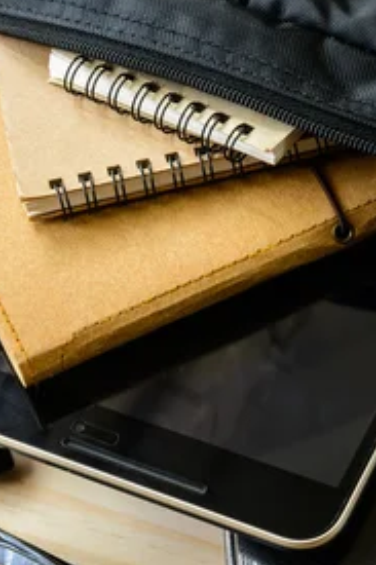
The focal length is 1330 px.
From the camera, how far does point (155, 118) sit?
0.60m

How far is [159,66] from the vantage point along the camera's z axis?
0.59 meters

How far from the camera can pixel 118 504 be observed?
624 millimetres

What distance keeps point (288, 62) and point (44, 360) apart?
0.54 ft

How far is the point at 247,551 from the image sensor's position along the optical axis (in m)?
0.56

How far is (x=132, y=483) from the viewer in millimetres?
567

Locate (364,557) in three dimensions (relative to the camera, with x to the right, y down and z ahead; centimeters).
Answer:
(7, 11, 54)

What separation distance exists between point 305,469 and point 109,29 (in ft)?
0.70

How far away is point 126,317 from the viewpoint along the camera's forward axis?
578 millimetres

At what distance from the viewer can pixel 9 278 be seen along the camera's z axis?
59cm

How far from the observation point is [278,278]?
24.2 inches

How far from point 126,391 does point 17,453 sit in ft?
0.21

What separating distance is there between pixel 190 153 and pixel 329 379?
0.12 metres

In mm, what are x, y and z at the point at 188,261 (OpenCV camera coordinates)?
(0, -9, 585)

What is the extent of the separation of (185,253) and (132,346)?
5 centimetres

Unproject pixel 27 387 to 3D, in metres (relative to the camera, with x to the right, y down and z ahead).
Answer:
(-0.07, 0.05, 0.60)

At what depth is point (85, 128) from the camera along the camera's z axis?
61cm
